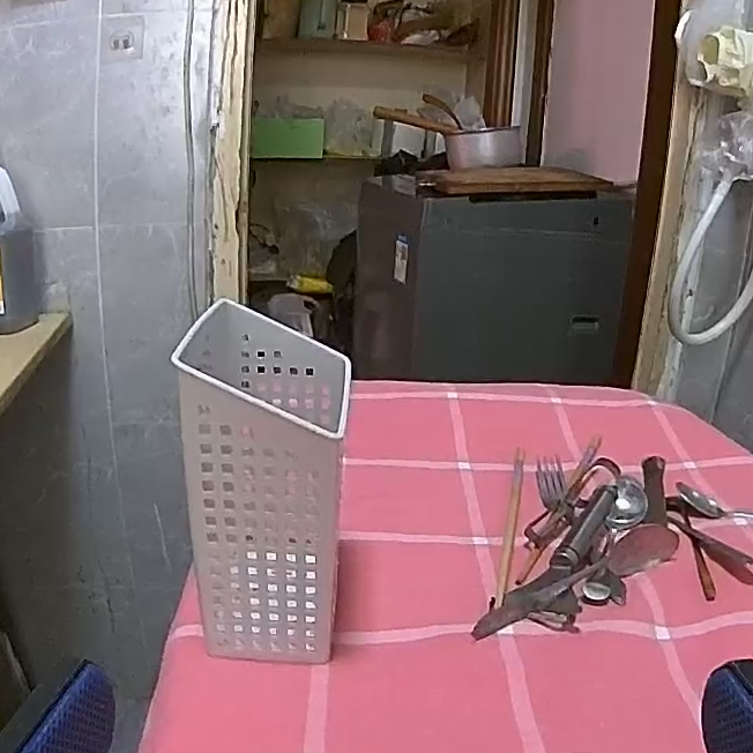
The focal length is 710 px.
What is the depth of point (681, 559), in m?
0.472
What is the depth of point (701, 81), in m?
0.903
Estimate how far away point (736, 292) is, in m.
1.079
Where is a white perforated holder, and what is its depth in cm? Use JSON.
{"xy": [269, 456], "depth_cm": 31.3}
